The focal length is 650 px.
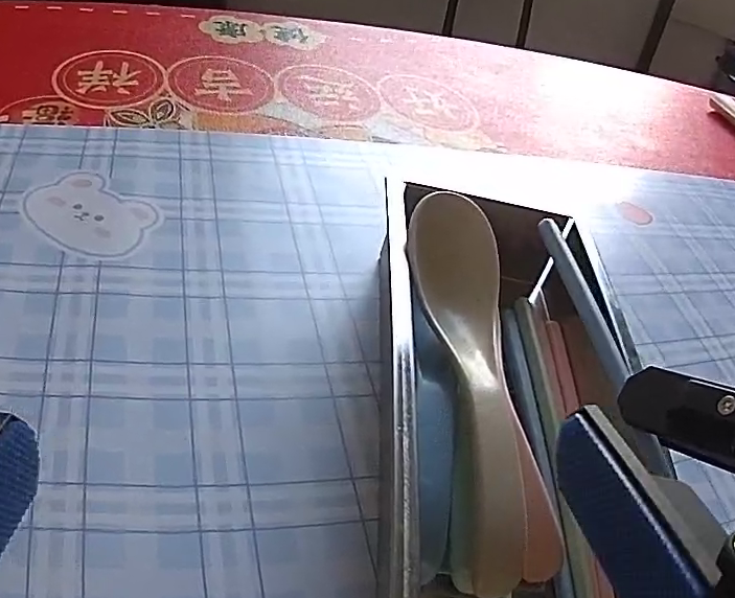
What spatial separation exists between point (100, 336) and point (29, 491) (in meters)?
0.130

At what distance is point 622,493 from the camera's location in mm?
91

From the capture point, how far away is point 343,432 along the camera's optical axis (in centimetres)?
22.1

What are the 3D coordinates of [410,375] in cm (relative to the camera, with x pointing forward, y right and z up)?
(19.4, 1.3, -2.3)

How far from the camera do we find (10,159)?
281 mm

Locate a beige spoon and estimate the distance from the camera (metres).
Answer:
(460, 289), 0.234 metres

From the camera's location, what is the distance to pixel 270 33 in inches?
18.49

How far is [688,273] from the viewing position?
1.169 ft

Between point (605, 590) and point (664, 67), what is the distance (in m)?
1.638

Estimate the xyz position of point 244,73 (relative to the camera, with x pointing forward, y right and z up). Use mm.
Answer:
(406, -81, 150)

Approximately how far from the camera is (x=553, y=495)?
0.214 metres

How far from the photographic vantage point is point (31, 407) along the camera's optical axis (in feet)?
0.632

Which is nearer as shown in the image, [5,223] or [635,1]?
[5,223]

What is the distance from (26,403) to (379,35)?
0.438 m

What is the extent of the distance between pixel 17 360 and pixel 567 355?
8.55 inches

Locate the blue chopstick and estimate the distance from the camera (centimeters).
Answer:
[586, 289], 25.9 centimeters

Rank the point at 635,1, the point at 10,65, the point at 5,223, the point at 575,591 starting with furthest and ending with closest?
the point at 635,1
the point at 10,65
the point at 5,223
the point at 575,591

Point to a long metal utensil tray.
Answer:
(392, 372)

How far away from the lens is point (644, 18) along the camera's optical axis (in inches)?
54.66
